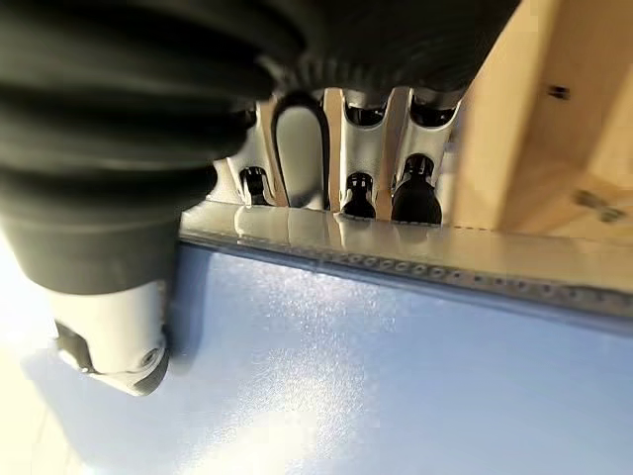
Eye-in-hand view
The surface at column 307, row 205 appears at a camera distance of 10.9 cm.
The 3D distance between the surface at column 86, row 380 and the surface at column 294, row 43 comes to 12.4 cm.
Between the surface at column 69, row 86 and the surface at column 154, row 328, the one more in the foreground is the surface at column 69, row 86.
